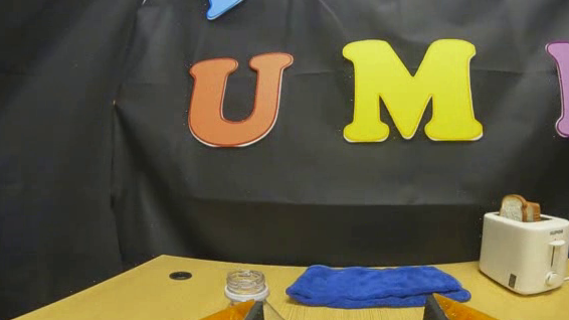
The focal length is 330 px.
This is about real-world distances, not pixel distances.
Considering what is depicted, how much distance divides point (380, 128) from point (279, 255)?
1.384 feet

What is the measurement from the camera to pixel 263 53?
0.843 metres

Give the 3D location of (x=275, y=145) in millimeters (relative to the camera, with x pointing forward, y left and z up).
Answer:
(785, 22, 40)

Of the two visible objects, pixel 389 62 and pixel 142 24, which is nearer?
pixel 389 62

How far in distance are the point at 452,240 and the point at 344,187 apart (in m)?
0.297

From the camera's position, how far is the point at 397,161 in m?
0.699

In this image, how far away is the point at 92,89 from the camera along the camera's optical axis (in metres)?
0.858

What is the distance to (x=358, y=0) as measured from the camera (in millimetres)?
780

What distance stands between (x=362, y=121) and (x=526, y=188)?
44.5cm

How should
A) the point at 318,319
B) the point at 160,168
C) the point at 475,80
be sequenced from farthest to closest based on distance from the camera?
the point at 160,168
the point at 475,80
the point at 318,319

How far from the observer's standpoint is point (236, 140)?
0.816 m

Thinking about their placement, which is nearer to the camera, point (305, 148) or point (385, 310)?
point (385, 310)

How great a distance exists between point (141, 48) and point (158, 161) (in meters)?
0.448

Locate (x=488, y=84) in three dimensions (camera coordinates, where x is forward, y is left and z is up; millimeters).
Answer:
(651, -487, 221)

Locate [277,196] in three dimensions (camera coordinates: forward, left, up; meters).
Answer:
(0.762, 0.017, -0.099)

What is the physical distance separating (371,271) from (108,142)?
859mm

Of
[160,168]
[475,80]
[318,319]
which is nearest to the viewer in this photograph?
[318,319]

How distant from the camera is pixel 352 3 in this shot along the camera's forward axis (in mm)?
786

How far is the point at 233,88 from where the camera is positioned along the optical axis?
845 mm

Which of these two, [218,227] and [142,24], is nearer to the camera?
[218,227]

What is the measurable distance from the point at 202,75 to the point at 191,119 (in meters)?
0.146

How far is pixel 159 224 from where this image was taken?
0.865 m

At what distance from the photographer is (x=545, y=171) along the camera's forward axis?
0.587 meters
